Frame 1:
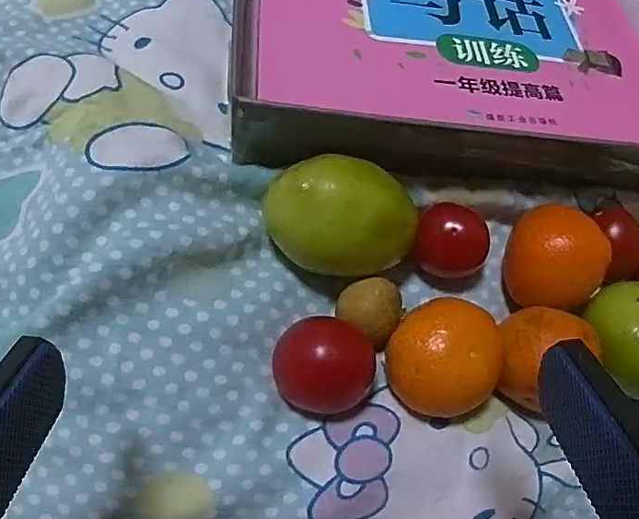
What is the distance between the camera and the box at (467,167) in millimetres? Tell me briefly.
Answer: Estimated at 201 mm.
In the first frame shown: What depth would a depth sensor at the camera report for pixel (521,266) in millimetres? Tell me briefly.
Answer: I'd say 191 mm.
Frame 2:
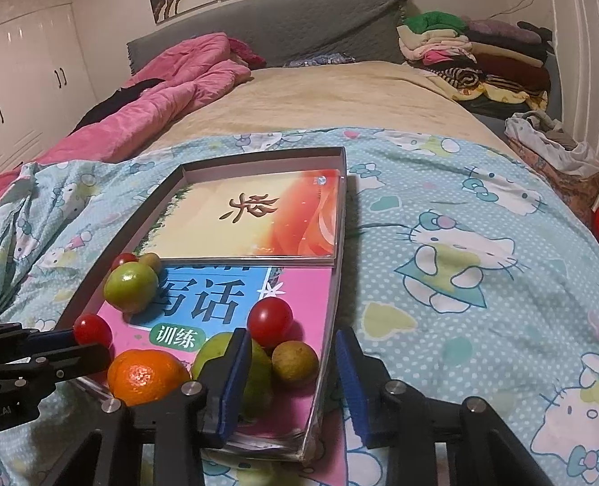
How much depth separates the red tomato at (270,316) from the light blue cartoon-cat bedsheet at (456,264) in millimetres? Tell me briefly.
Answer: By about 33 mm.
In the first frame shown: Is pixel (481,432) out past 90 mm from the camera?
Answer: Yes
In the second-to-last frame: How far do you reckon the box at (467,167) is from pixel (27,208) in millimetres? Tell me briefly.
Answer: roughly 155 mm
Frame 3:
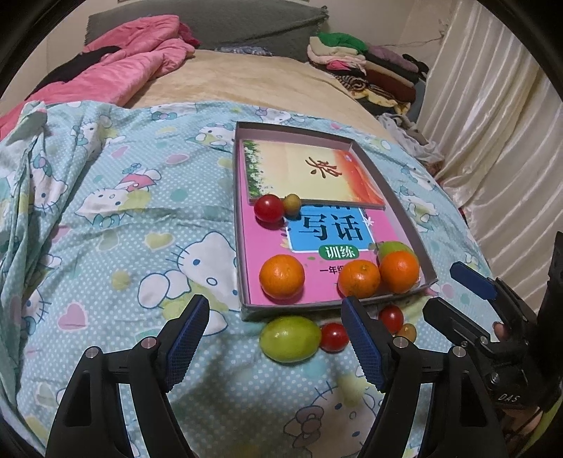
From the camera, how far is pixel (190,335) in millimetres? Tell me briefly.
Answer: That's 85 mm.
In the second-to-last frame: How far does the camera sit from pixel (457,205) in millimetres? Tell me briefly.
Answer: It's 244 mm away.
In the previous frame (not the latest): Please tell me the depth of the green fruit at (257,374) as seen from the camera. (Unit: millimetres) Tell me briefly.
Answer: 117 mm or so.
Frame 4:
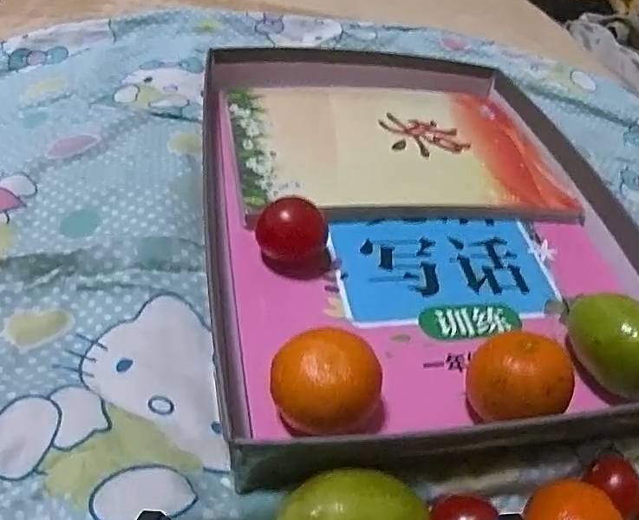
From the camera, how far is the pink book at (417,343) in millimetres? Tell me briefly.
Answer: Depth: 221 mm.
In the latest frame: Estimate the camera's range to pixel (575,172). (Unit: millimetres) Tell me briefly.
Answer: 318 mm from the camera.
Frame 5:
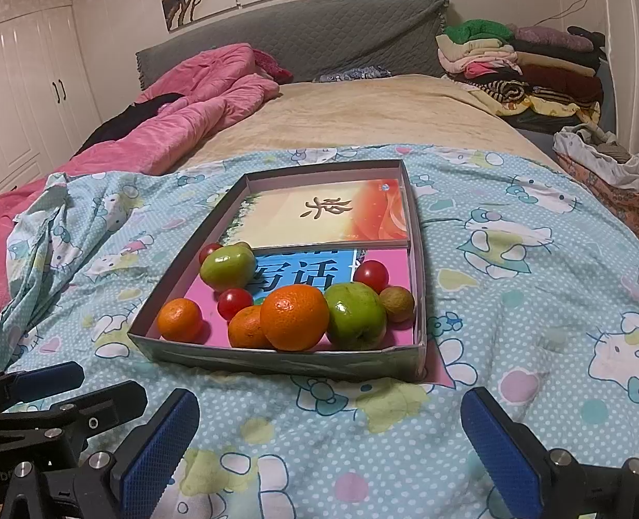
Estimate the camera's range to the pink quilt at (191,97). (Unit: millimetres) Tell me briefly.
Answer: About 1281 mm from the camera.
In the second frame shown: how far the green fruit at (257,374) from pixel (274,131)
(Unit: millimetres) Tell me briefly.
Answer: Somewhere around 441 mm.
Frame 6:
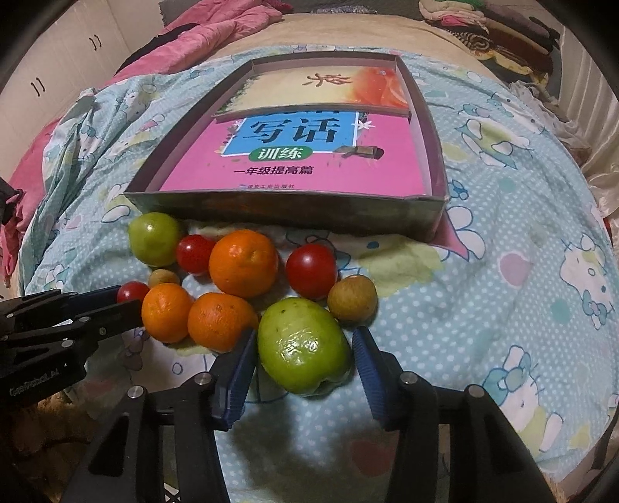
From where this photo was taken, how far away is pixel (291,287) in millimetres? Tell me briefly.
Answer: Estimated at 136 mm.
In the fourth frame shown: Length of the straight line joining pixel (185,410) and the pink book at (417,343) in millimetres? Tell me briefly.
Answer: They're about 99 mm apart.
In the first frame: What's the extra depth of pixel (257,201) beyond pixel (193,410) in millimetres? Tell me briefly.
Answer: Approximately 31 mm.
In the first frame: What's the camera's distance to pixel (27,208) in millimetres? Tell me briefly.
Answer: Around 170 mm.
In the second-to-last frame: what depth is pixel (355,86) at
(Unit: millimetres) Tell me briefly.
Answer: I'd say 1264 mm.
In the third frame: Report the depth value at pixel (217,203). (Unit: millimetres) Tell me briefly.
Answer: The camera is 232 mm from pixel (217,203).
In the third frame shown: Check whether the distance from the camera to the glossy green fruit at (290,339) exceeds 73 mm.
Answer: Yes
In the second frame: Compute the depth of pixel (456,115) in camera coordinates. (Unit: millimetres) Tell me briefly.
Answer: It's about 508 mm away.
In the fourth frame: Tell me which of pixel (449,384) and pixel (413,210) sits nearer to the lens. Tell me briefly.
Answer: Pixel (449,384), by the look of it.
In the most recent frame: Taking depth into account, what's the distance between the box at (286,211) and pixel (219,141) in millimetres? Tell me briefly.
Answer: About 136 mm.
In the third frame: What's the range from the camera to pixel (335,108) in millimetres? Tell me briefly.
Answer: 592 mm or so.
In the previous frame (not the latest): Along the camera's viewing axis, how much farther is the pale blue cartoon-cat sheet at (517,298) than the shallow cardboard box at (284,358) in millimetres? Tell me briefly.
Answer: 30 mm more distance.
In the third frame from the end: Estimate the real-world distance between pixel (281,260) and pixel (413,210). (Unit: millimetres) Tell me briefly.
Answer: Estimated: 79 mm.
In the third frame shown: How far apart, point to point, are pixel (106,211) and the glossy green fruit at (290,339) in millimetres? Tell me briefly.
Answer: Around 230 mm.
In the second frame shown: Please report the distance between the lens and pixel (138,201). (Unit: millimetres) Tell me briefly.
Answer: About 335 mm from the camera.
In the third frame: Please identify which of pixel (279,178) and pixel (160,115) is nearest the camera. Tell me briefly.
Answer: Pixel (279,178) is nearer.
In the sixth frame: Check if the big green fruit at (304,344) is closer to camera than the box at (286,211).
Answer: Yes
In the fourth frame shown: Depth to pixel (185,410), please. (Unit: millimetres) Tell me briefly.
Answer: Roughly 188 mm.
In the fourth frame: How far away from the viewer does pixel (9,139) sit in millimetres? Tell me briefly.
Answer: Somewhere near 295 mm.
